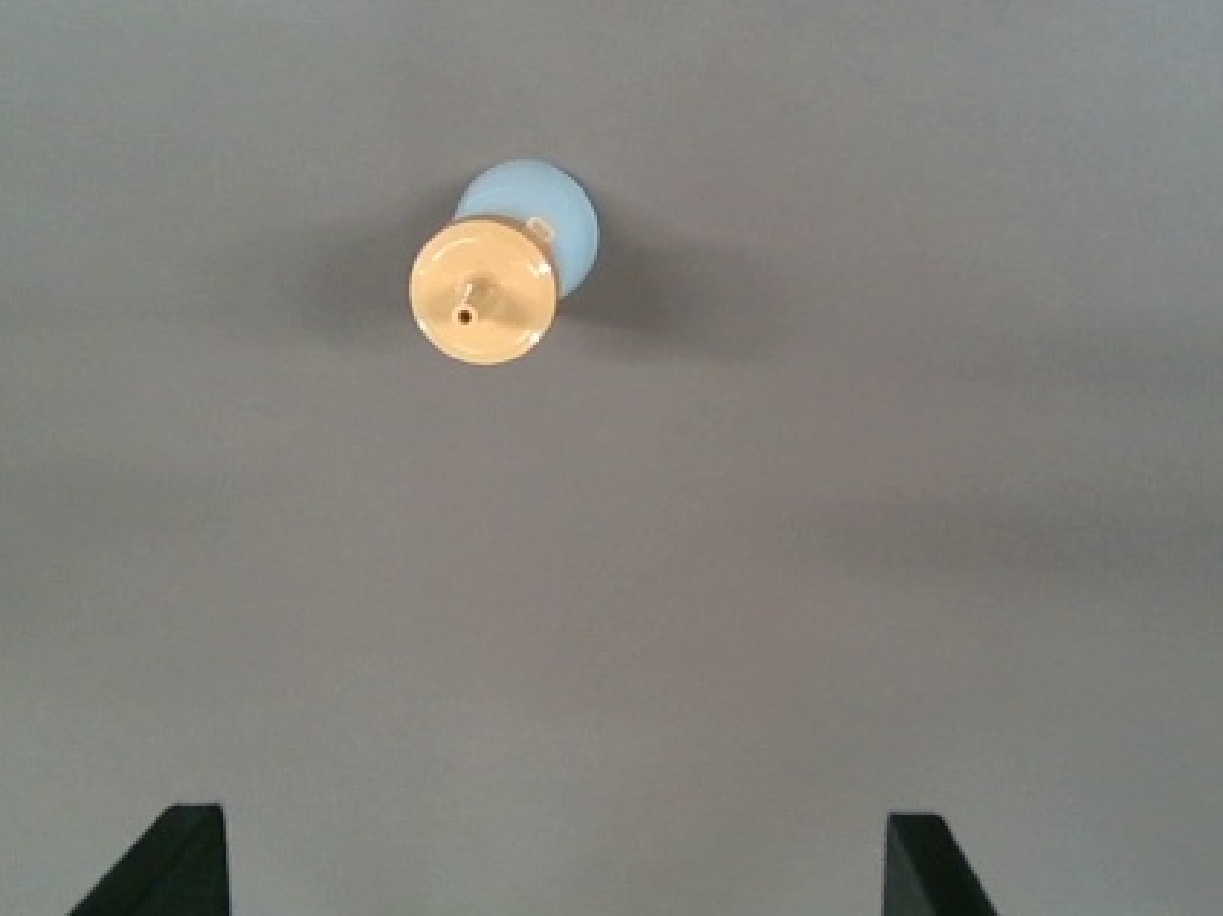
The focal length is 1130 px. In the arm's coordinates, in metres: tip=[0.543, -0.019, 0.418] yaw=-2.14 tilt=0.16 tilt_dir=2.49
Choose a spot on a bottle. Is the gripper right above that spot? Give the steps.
Bottle: pixel (485, 285)
Spot straight below the gripper: (620, 316)
Gap right in the picture ≈ -0.045 m
Gap up in the picture ≈ 0.041 m
Picture right, in the arm's axes = (cos(yaw), sin(yaw)) = (cos(-2.14), sin(-2.14)) = (-0.539, -0.842)
Picture up, in the arm's axes = (-sin(yaw), cos(yaw)) = (0.842, -0.539)
Move = gap right · picture right + gap up · picture up = -0.045 · (-0.539, -0.842) + 0.041 · (0.842, -0.539) = (0.059, 0.016) m
Goal = tip + move = (0.543, -0.019) + (0.059, 0.016) = (0.602, -0.003) m
Distance to move = √(0.059² + 0.016²) = 0.061 m
Lined up (within 0.02 m)? 0.061 ≥ 0.02, so no
